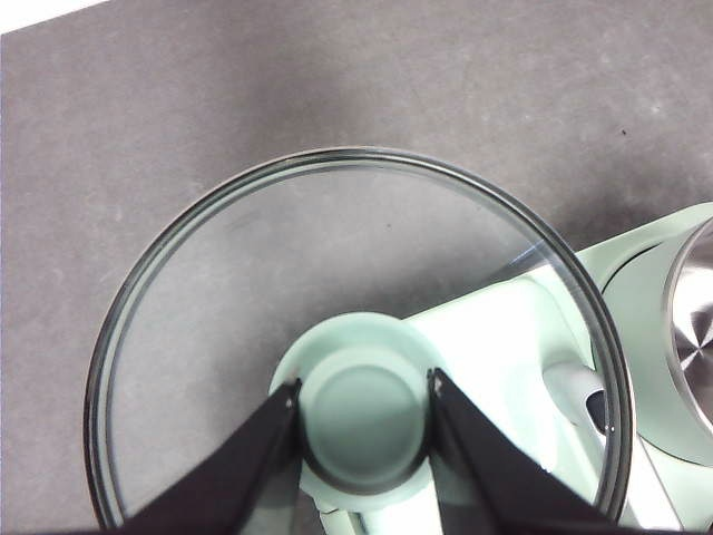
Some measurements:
Need depth of point <569, 191> from the camera.
(A) 24.6 inches (B) 17.1 inches
=> B
Point <531, 373> is how far from the camera?
(A) 47.5 inches (B) 12.3 inches (C) 19.3 inches (D) 30.3 inches
=> B
Please estimate how far point <250, 264> lies from point <290, 167>.
(A) 22.5 inches (B) 4.9 inches (C) 48.1 inches (D) 10.5 inches
=> D
Need the farther of point <325, 112> and point <290, 167> from the camera.
(A) point <325, 112> (B) point <290, 167>
=> A
